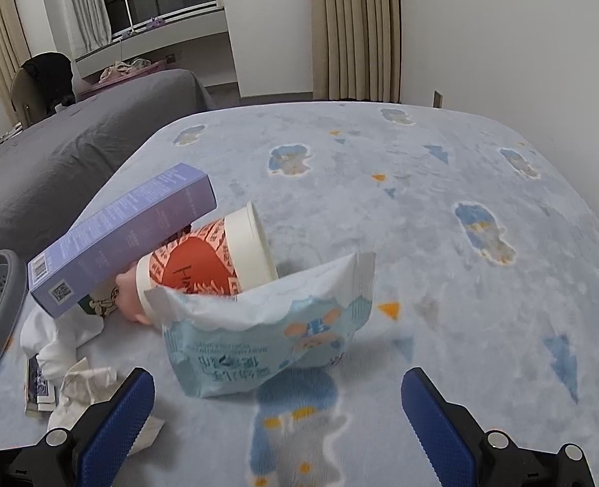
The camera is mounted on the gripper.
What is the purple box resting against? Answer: The red and white paper cup.
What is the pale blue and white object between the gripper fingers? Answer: It is a soft plastic packet with a cartoon animal printed on it.
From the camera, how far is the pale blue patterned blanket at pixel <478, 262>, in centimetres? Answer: 23.0 centimetres
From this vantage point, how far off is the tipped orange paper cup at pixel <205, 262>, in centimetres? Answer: 16.4 centimetres
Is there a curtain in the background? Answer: Yes, a beige one.
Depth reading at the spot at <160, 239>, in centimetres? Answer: 20.9 centimetres
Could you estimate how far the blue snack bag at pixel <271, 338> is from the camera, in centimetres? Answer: 13.3 centimetres
